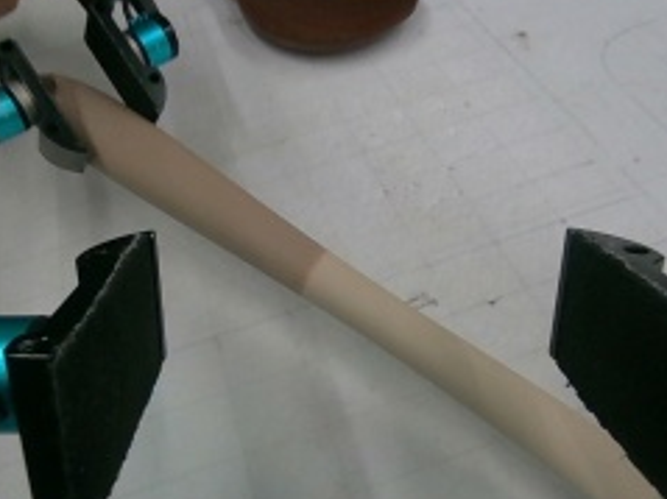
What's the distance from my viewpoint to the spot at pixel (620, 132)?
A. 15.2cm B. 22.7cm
B.
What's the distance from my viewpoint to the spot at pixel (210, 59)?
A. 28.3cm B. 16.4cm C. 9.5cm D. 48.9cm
A.
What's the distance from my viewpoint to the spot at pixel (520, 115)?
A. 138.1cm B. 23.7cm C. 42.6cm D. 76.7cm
B.
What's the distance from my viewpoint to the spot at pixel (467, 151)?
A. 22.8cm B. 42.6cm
A.
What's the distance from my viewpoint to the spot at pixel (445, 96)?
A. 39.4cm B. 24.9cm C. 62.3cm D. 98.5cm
B.
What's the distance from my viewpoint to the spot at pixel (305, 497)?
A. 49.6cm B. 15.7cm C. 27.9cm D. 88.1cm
B.
